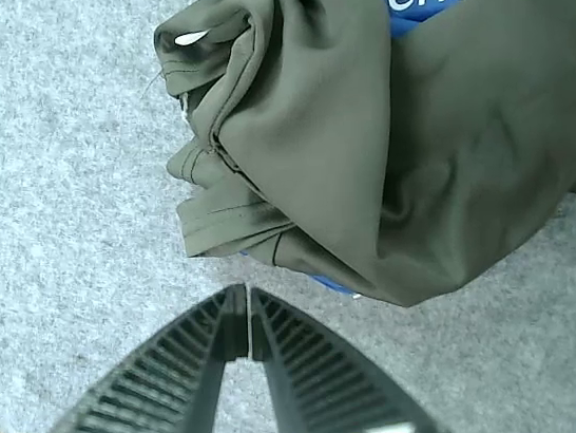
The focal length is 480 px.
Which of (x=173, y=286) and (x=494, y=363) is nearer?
(x=494, y=363)

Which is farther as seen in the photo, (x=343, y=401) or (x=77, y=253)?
(x=77, y=253)

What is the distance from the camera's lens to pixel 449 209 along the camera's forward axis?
205mm

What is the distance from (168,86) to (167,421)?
21.1 cm

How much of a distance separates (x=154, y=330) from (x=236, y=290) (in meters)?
0.200

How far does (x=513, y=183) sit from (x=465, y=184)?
0.061 feet

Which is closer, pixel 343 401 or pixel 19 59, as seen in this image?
pixel 343 401

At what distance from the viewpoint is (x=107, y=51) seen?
310 mm

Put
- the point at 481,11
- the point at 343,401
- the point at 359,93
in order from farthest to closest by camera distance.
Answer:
the point at 481,11
the point at 359,93
the point at 343,401

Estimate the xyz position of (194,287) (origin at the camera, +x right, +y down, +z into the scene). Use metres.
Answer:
(-0.060, 0.045, 0.301)

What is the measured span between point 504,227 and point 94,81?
263mm

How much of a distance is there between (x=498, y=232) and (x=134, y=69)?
0.237 metres

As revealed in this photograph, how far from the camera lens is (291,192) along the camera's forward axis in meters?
0.192

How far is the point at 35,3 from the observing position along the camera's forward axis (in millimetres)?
322

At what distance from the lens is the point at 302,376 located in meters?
0.095

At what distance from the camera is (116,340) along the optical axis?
1.034 feet

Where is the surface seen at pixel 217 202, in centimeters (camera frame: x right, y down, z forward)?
(-3.6, -0.7, 24.6)

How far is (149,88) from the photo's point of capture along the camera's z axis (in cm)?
30.4

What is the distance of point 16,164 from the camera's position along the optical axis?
0.330 m

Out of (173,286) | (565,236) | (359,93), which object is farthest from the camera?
(173,286)

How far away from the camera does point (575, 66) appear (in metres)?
0.200

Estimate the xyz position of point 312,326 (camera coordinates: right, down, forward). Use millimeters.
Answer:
(6, 26, 113)

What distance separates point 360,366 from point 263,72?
13.9 cm
